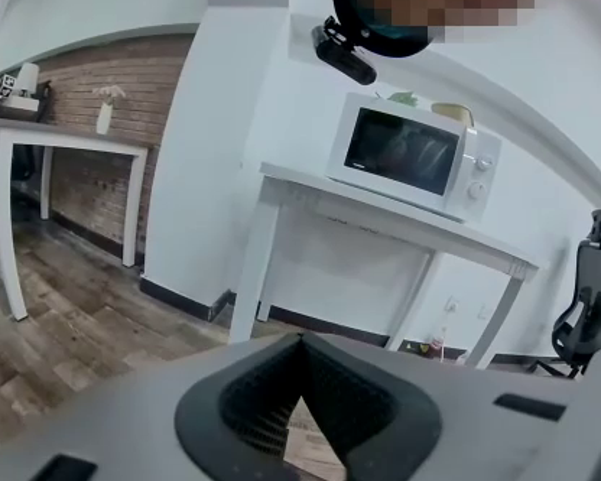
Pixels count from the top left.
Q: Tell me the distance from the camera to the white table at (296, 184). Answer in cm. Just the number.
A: 44.2
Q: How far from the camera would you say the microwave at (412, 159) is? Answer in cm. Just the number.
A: 49.6
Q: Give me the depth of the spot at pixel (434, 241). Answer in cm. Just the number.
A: 45.3
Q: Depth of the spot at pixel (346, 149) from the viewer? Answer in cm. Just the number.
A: 53.3
